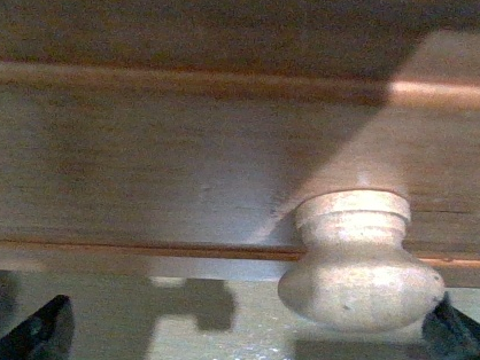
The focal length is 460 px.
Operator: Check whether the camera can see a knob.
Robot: yep
